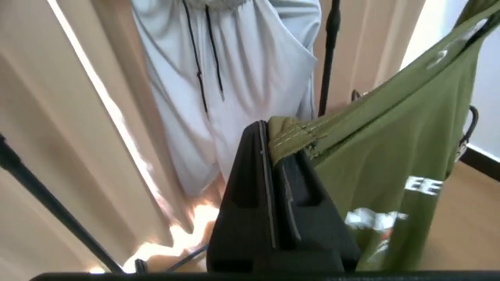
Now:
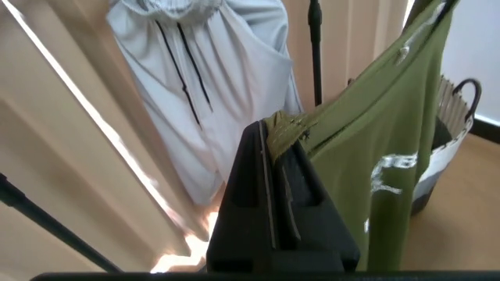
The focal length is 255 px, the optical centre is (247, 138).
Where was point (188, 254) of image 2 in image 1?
[171, 245]
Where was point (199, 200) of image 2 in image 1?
[190, 190]
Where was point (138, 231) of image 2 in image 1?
[124, 214]
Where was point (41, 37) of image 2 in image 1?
[58, 0]
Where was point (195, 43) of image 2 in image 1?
[220, 29]
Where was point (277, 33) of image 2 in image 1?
[308, 29]
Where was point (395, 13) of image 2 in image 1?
[404, 34]
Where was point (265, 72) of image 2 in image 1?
[289, 67]
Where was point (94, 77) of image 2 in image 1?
[106, 50]
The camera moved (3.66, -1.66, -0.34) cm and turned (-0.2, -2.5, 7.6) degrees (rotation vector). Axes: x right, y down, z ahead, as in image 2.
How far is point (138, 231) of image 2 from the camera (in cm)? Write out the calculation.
Match in image 1: (124, 214)
Lens distortion: small
Without the rotation = (124, 214) rotated by (0.2, 2.5, -7.6) degrees = (148, 226)
Parallax in x = 148 - 138 = 10 px
Pixels from centre = 148 - 247 = -99 px
Depth = (focal length * move right - pixels from centre * move ahead) / parallax = (255 * 3.66 - (-99) * (-0.34)) / 10 = (933.3 - 33.66) / 10 = 899.64 / 10 = 90.0 cm
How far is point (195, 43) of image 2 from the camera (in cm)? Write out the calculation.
Match in image 1: (220, 29)
Lens distortion: small
Without the rotation = (220, 29) rotated by (0.2, 2.5, -7.6) degrees = (217, 32)
Parallax in x = 217 - 195 = 22 px
Pixels from centre = 217 - 247 = -30 px
Depth = (focal length * move right - pixels from centre * move ahead) / parallax = (255 * 3.66 - (-30) * (-0.34)) / 22 = (933.3 - 10.2) / 22 = 923.1 / 22 = 42.0 cm
